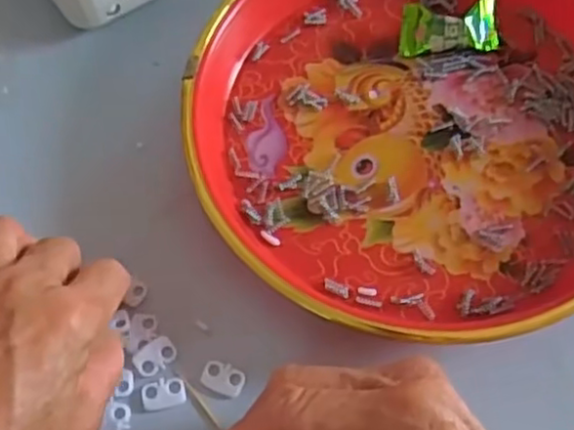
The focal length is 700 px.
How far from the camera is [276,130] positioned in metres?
0.348

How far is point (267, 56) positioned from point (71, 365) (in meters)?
0.200

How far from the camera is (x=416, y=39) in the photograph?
0.363m

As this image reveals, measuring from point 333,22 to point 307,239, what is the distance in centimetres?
12.5

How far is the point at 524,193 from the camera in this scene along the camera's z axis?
32.9cm

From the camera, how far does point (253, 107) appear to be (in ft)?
1.157

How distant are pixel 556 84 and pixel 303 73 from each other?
12.7 centimetres

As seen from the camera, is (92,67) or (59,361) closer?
(59,361)

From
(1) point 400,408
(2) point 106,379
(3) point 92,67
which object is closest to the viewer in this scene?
(1) point 400,408

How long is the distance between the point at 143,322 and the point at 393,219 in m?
0.123

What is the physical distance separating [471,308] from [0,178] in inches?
9.04

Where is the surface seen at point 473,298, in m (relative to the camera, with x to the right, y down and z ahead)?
(0.082, 0.037, 0.306)

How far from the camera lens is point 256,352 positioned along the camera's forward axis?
0.989ft

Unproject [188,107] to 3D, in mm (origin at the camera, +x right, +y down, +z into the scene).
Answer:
(-45, -49, 327)

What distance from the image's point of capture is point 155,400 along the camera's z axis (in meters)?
0.293

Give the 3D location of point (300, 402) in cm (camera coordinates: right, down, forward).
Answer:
(0.4, 6.2, 22.9)

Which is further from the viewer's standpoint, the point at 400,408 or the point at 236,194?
the point at 236,194

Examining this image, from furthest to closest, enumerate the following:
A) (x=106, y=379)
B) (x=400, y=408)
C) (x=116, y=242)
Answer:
(x=116, y=242) > (x=106, y=379) > (x=400, y=408)

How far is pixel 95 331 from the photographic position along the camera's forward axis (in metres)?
0.238

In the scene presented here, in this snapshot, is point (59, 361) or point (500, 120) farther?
point (500, 120)

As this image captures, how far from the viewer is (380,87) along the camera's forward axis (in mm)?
358

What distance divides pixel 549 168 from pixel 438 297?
8.6 centimetres

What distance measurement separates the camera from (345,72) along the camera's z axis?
362mm
